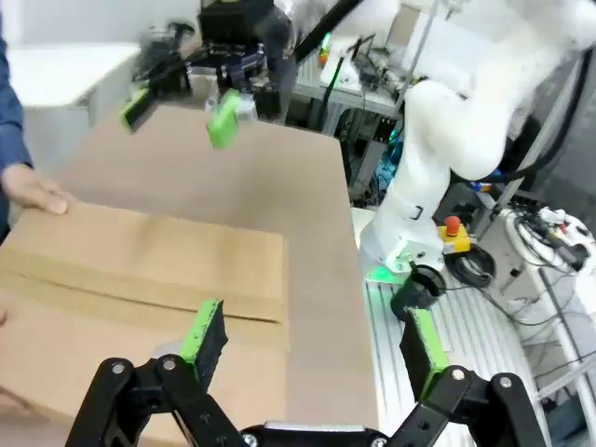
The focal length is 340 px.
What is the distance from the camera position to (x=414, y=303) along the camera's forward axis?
25.04 inches

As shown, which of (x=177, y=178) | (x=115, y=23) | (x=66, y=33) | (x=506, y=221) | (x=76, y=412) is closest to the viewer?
(x=76, y=412)

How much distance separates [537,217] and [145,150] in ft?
3.696

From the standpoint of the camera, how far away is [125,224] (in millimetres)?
359

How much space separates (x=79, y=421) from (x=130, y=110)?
9.72 inches

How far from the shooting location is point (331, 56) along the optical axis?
159.5 centimetres

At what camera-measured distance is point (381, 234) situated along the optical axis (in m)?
0.735

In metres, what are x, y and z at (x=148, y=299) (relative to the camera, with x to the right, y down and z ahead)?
(-0.145, 0.069, 0.302)

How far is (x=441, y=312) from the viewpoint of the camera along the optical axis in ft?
2.316

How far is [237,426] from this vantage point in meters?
0.235

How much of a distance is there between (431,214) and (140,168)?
1.965 ft

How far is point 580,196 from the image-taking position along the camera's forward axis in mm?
2398

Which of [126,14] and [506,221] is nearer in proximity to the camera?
[506,221]

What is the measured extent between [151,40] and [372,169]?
7.304 ft

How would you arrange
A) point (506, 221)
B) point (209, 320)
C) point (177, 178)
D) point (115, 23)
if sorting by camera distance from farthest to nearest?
point (115, 23)
point (506, 221)
point (177, 178)
point (209, 320)

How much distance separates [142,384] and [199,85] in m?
0.247

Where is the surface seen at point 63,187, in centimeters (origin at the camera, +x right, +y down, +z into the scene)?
(-43.5, -7.6, 51.9)

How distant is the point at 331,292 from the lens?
497 millimetres

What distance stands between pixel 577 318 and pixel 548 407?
231mm

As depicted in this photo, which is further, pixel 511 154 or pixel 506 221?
pixel 511 154

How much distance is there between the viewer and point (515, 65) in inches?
16.18

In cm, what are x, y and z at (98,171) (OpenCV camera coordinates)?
(-38.7, -10.9, 57.0)

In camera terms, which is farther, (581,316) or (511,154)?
(511,154)
